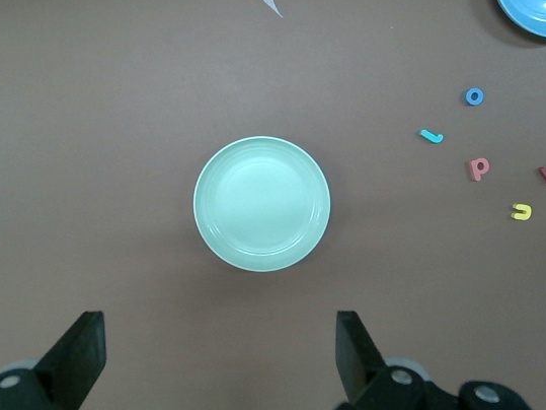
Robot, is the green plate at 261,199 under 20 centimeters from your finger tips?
no
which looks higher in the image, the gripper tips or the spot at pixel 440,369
the gripper tips
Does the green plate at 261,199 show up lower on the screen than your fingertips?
no
